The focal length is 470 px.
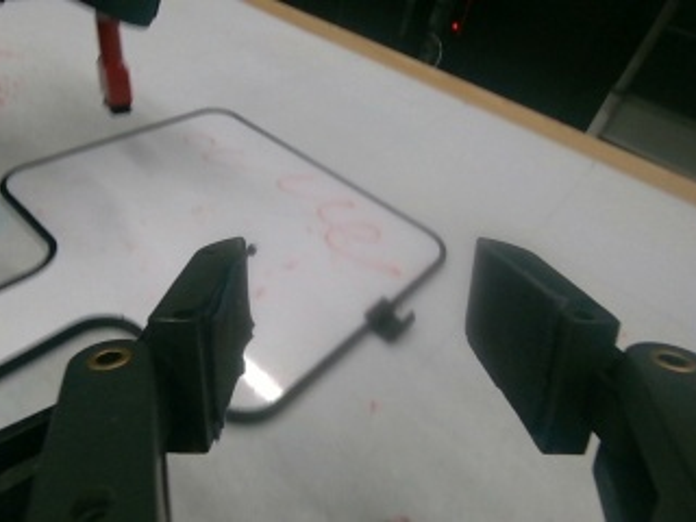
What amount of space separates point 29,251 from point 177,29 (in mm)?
322

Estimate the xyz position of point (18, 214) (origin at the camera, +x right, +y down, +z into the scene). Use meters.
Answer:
(-0.169, -0.024, 0.231)

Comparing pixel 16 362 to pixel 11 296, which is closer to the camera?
pixel 16 362

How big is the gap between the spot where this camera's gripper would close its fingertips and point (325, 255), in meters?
0.135

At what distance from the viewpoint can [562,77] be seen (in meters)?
1.605

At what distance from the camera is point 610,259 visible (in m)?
0.298

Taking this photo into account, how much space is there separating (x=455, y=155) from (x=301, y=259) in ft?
0.582

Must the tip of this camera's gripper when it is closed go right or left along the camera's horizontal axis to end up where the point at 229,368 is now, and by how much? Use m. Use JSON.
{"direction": "left", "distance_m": 0.024}

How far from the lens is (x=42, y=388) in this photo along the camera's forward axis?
16.9 centimetres

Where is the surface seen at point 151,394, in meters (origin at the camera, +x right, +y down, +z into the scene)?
(-0.026, 0.018, 0.062)

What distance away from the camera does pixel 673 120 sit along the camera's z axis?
1.422 meters

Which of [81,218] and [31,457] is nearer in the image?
[31,457]

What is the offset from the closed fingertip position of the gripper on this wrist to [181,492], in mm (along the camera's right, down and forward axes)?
(-58, 71, 41)

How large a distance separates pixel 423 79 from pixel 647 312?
1.113 feet

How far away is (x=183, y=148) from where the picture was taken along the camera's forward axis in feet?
0.970

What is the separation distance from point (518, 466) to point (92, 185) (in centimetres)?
24.9

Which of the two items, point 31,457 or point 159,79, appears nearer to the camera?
point 31,457

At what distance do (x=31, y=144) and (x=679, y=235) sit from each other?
42.7cm

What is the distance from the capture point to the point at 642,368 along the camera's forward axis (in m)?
0.069

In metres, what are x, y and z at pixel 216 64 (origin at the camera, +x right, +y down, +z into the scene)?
(-0.116, -0.173, 0.407)

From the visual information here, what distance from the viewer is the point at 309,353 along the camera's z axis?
0.656ft

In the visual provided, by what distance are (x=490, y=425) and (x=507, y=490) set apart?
2.6 centimetres

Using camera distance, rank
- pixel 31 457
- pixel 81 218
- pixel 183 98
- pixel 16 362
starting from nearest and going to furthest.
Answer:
pixel 31 457 < pixel 16 362 < pixel 81 218 < pixel 183 98

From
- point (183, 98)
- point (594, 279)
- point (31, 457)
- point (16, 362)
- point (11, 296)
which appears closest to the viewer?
point (31, 457)

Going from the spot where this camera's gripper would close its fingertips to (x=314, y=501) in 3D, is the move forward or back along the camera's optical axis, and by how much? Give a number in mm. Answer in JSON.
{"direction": "forward", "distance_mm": 48}

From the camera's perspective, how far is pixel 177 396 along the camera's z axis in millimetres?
73

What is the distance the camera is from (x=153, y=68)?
379 millimetres
